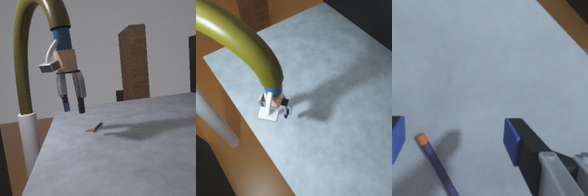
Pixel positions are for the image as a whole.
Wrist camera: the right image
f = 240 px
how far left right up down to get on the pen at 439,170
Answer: Slide 0.6 in to the left and 2.9 in down.
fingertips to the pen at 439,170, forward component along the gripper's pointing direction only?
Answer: 2.8 in ahead.
